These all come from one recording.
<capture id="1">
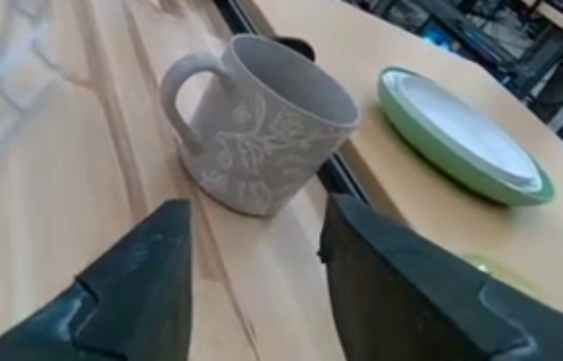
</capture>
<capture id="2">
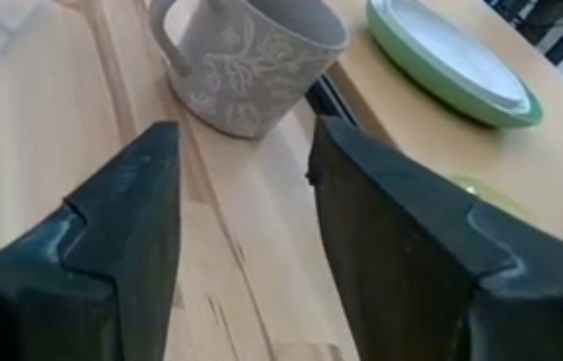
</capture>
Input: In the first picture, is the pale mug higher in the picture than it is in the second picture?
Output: no
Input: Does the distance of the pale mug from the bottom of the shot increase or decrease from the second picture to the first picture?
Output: decrease
